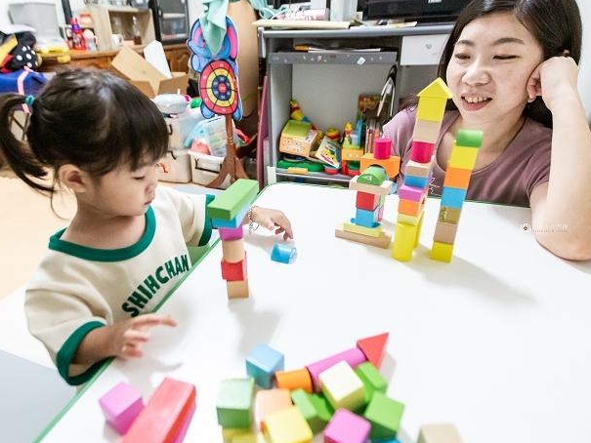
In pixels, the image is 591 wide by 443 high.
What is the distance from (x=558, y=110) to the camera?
2.46 feet

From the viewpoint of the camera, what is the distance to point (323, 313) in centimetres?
53

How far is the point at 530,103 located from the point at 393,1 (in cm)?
116

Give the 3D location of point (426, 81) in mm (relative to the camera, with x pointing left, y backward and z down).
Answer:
(-605, -2001, -655)

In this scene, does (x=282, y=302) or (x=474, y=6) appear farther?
(x=474, y=6)

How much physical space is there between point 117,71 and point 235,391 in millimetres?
2881

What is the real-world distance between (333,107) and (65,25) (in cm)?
201

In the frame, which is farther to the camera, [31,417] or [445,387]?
[31,417]

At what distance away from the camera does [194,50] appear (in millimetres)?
1904

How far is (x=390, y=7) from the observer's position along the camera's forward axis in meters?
1.87

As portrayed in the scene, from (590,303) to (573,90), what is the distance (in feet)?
1.28

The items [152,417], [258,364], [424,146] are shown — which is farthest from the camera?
[424,146]

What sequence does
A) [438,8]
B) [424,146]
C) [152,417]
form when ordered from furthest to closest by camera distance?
[438,8]
[424,146]
[152,417]

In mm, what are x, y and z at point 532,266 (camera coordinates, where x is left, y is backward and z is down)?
(-353, -652, 69)

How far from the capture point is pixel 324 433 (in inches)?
13.8

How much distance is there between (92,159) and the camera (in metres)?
0.56

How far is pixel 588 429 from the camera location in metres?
0.40

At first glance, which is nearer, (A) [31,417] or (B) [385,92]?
(A) [31,417]

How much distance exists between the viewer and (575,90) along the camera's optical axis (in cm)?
76

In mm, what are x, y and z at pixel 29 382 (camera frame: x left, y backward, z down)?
(720, -1050, 435)

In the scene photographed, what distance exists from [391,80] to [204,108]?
926 millimetres

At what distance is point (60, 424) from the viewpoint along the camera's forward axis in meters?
0.37

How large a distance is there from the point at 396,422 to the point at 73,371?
1.29 feet
